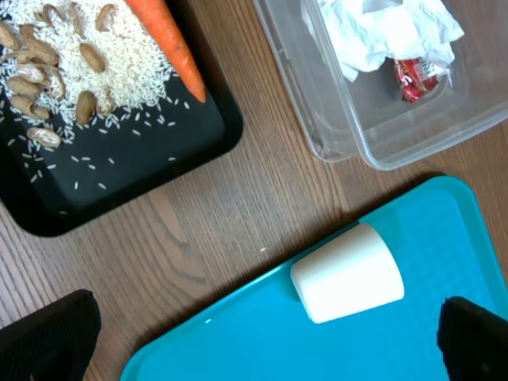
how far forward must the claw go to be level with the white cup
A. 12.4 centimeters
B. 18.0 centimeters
B

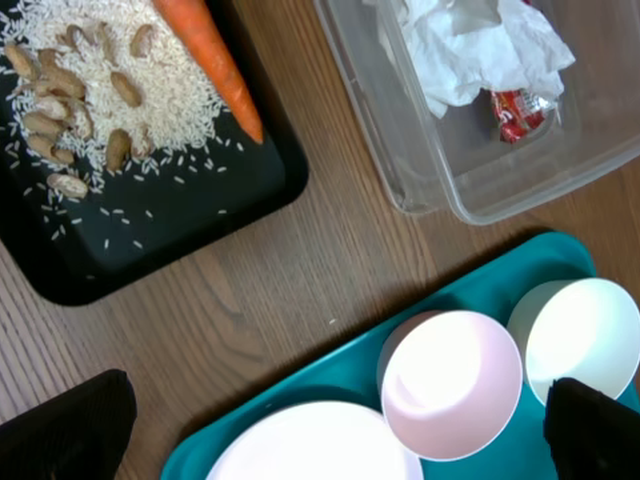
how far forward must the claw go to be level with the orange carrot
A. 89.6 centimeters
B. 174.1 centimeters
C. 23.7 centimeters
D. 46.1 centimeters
C

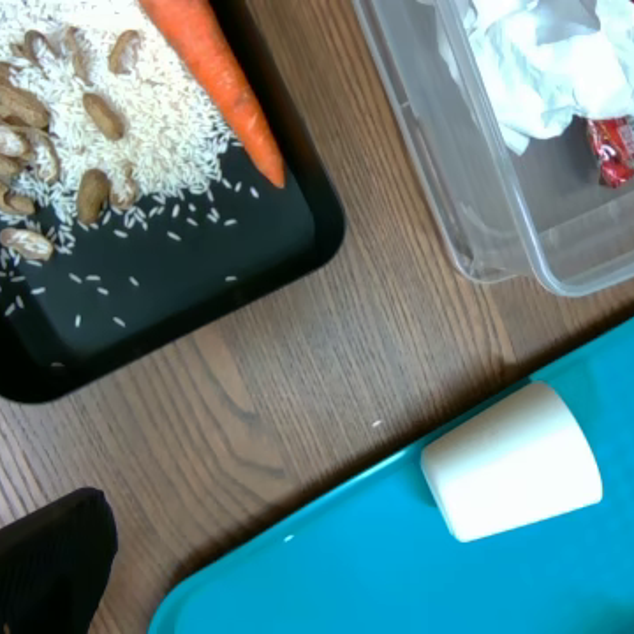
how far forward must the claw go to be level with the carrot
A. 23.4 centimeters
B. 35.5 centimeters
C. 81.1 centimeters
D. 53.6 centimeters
A

